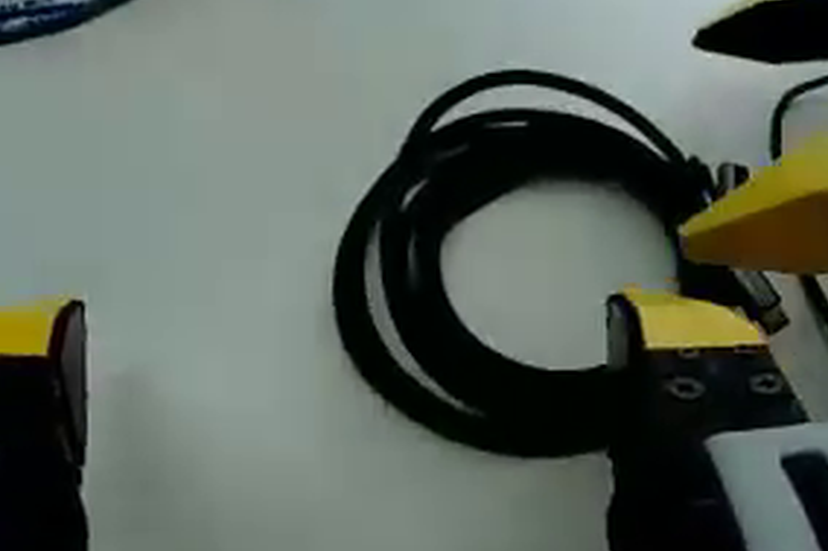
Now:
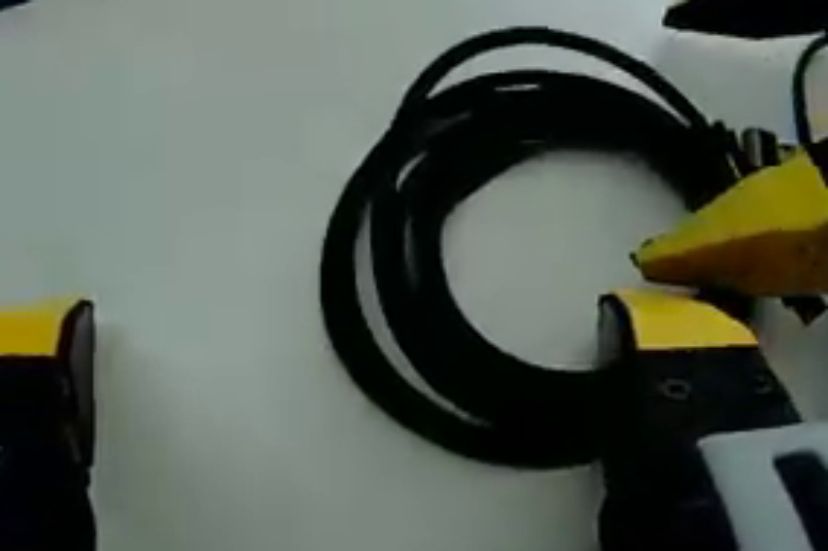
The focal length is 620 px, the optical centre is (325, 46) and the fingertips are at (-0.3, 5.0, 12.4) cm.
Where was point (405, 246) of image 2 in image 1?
[408, 261]
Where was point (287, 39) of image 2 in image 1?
[306, 76]
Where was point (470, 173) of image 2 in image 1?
[467, 198]
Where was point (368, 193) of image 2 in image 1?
[377, 213]
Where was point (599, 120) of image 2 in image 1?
[585, 154]
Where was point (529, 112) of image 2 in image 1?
[520, 145]
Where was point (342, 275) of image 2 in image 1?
[353, 285]
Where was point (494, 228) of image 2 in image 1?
[490, 248]
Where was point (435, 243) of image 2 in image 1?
[436, 258]
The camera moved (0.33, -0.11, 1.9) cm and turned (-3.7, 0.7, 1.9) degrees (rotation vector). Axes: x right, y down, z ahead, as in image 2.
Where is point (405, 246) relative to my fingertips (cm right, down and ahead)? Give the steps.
In image 1: (408, 261)
Lens distortion: too large to triangulate
Estimated depth ≈ 13.3 cm
Right of the camera ≈ 1.8 cm
Down from the camera ≈ 4.5 cm
From the fingertips = (right, down, depth) − fingertips = (1.8, 4.5, 13.3) − (-0.3, 5.0, 12.4) = (2.1, -0.5, 0.9) cm
Between the fingers? maybe
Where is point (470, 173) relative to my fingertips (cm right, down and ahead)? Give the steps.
In image 1: (467, 198)
Lens distortion: too large to triangulate
Estimated depth ≈ 15.2 cm
Right of the camera ≈ 3.7 cm
Down from the camera ≈ 3.2 cm
From the fingertips = (right, down, depth) − fingertips = (3.7, 3.2, 15.2) − (-0.3, 5.0, 12.4) = (4.0, -1.8, 2.8) cm
Between the fingers? no
